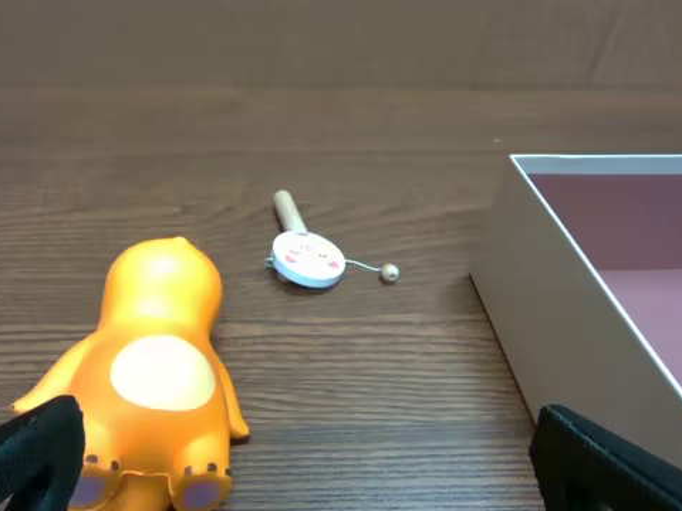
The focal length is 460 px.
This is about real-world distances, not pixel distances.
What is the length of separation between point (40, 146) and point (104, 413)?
37.1 cm

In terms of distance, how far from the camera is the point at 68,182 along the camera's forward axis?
37.7 cm

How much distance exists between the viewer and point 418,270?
0.322 metres

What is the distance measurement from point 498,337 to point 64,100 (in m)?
0.505

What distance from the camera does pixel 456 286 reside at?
12.35 inches

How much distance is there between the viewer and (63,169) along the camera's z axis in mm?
391

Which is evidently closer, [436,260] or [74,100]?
[436,260]

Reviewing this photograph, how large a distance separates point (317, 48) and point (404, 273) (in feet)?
1.100

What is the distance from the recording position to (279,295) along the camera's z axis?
29.6cm

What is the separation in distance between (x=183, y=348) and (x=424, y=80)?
1.600 feet

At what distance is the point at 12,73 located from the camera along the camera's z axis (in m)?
0.511

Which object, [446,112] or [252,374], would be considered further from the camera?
[446,112]

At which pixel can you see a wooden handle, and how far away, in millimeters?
(290, 212), 342 millimeters

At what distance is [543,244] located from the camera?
0.778 feet

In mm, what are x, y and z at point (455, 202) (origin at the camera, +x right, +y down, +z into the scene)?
(94, -44, 388)

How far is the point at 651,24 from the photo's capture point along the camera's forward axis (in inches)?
21.71

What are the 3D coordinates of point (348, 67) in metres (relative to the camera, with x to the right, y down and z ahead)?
(0.009, -0.223, 0.547)

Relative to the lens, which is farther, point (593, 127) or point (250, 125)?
point (593, 127)
